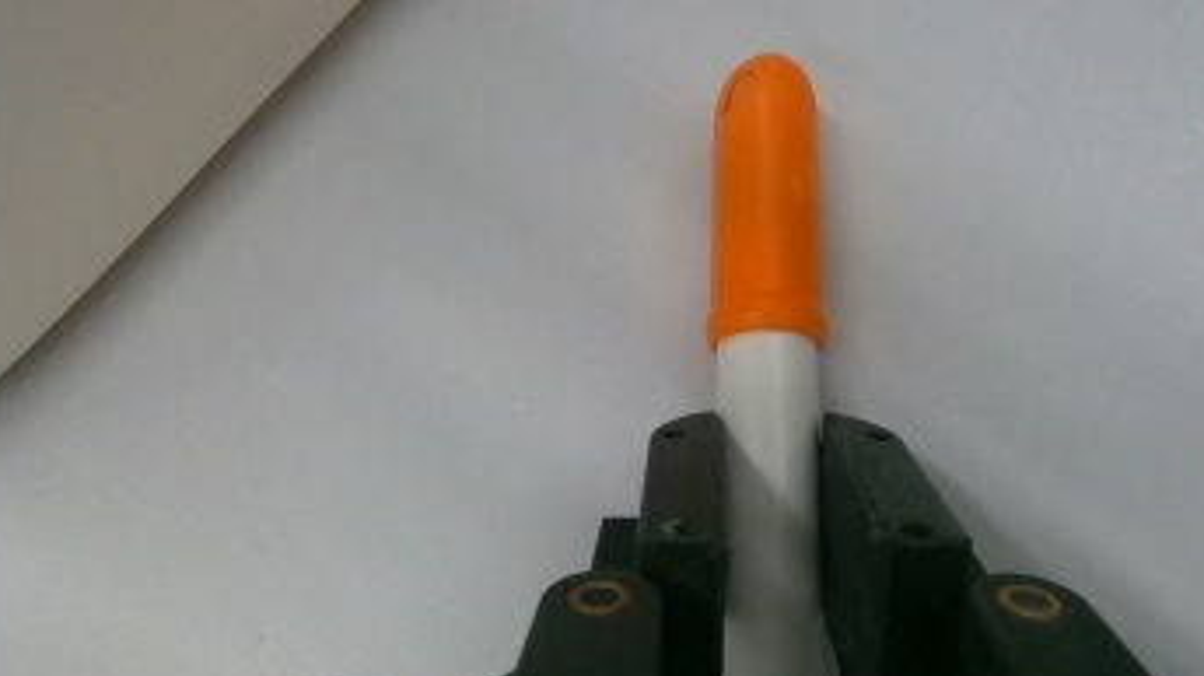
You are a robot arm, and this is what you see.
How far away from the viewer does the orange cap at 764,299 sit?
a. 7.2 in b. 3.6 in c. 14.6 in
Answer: b. 3.6 in
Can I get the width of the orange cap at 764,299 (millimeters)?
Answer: 13 mm.
